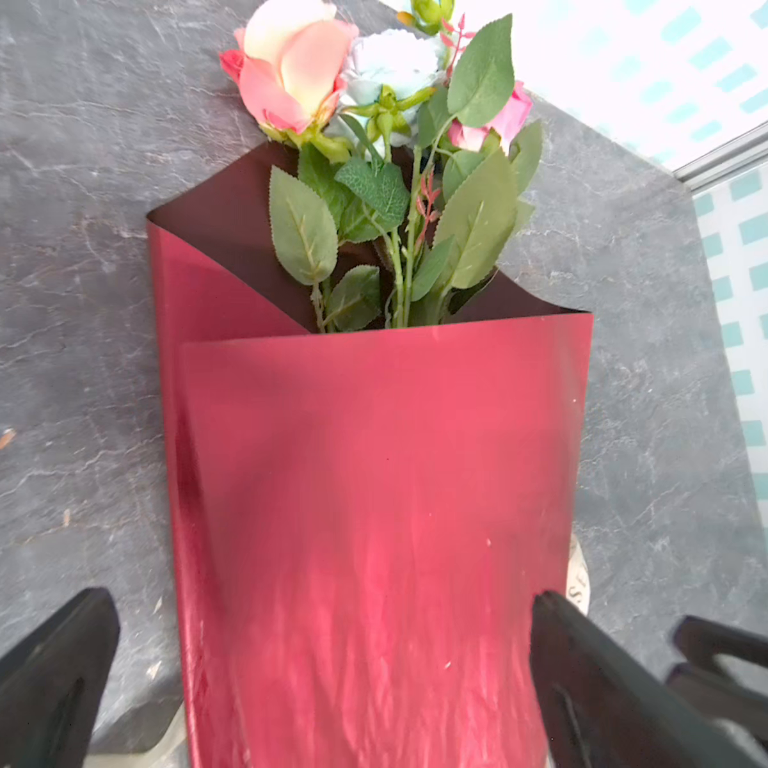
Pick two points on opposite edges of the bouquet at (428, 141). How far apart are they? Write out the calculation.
Actual size ≈ 16.2 cm
Opposite edges: (269, 184), (528, 115)
Size in pixels = √((528 - 269)² + (184 - 115)²) = 268 px
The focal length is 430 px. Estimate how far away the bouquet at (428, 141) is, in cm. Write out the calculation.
Distance = focal length × actual size / size in pixels = 430 × 16.2 / 268 = 26.0 cm
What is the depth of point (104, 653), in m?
0.09
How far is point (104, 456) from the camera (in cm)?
19.4
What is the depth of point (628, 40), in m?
0.43
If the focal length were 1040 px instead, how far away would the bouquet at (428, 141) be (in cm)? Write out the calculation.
Distance = focal length × actual size / size in pixels = 1040 × 16.2 / 268 = 62.9 cm
